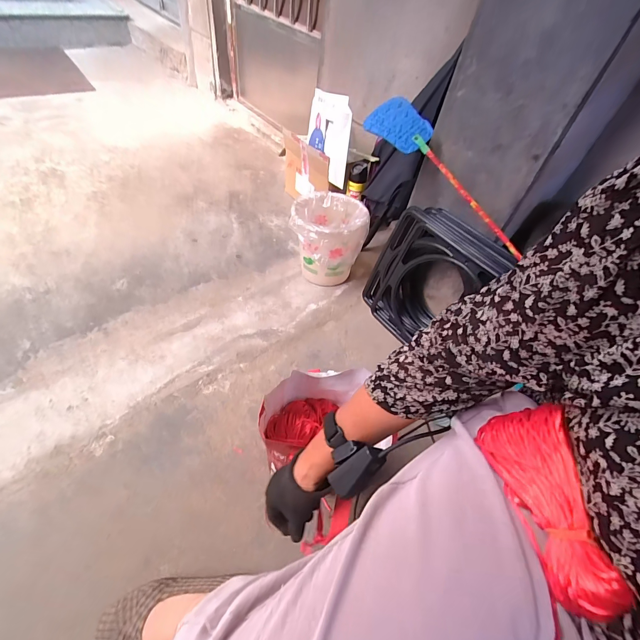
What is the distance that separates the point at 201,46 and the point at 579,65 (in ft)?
7.087

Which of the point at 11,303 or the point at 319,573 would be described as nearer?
the point at 319,573

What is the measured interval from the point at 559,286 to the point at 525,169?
549mm

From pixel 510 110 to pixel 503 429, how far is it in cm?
59.4

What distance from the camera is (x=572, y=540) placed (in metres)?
0.207

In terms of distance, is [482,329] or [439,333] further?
[439,333]

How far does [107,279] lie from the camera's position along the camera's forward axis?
41.36 inches

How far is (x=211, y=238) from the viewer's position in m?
1.216

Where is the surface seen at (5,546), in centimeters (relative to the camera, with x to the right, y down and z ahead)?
(-55.9, 40.3, 58.8)

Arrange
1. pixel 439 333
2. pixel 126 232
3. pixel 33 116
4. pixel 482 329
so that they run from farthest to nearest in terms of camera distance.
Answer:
pixel 33 116 → pixel 126 232 → pixel 439 333 → pixel 482 329

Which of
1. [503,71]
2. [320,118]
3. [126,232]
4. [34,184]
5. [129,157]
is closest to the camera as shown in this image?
[503,71]

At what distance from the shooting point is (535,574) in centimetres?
20.8

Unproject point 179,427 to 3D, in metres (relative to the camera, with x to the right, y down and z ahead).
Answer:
(-0.316, 0.242, 0.744)

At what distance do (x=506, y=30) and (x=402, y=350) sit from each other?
0.538 meters

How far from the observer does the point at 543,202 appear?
0.781 meters

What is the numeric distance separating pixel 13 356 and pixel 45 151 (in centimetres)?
118.2

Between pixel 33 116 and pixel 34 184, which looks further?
pixel 33 116

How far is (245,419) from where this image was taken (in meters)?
0.751

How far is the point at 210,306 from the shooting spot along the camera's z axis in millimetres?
1008

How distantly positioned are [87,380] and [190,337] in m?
0.260

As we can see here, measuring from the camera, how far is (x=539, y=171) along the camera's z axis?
62.2cm

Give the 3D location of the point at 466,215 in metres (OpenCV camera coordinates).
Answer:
(0.340, -0.243, 0.765)

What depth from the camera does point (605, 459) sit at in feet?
0.618
